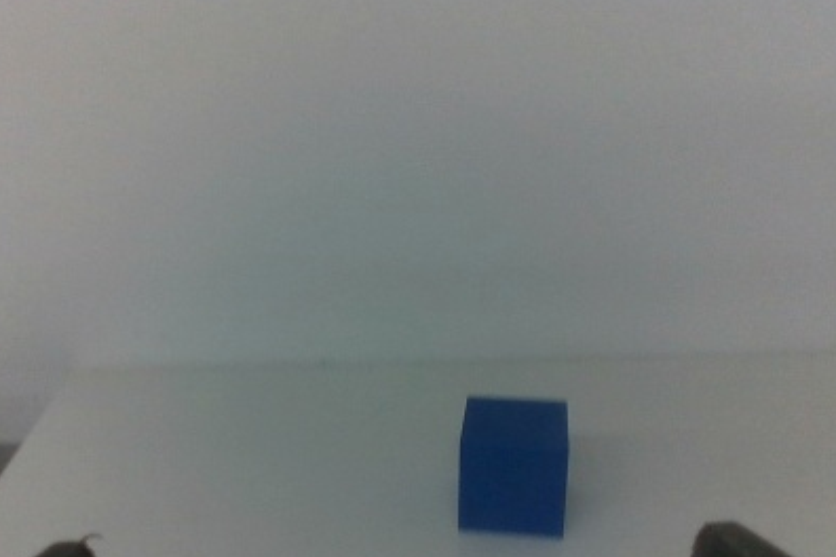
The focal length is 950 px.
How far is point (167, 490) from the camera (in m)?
0.513
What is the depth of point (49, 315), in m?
0.636
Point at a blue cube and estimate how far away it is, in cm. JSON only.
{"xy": [514, 463], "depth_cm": 44.8}
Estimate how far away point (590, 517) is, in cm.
47.3
